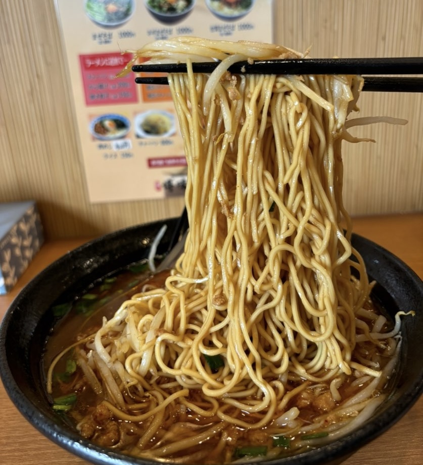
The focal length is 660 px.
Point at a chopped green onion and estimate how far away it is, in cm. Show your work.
Position in the image: (251, 451)
Endpoints: (235, 452), (267, 450)
Size in pixels = sqrt((267 - 235)^2 + (452 - 450)^2) = 32 px
Real size: about 1.7 cm
Depth = focal length * real size / size in pixels = 660 * 1.7 / 32 = 35.1 cm
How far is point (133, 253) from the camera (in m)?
0.51
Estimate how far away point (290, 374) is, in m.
0.39
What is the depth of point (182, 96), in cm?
37.5
